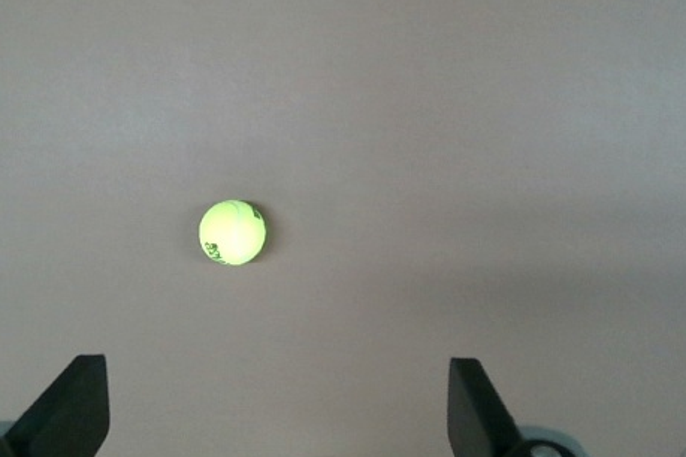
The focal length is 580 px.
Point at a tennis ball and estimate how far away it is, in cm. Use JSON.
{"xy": [230, 226], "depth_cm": 58.7}
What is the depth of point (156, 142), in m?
0.645
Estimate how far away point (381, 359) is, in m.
0.643
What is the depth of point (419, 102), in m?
0.629
